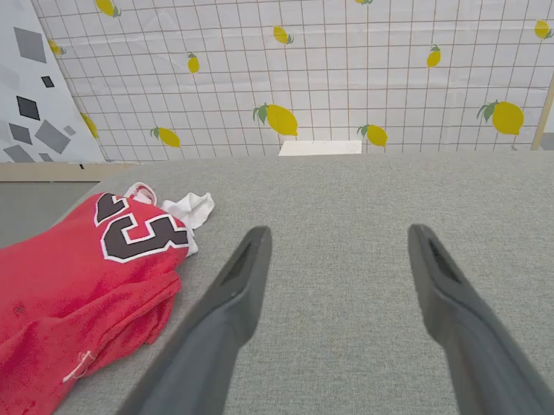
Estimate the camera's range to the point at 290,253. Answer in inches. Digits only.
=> 11.7
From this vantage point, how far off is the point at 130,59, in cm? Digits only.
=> 93.7
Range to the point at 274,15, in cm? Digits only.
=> 80.6
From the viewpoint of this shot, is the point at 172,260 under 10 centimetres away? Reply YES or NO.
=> NO.
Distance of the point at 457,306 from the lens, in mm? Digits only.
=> 71
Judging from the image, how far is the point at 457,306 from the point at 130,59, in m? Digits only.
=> 1.033
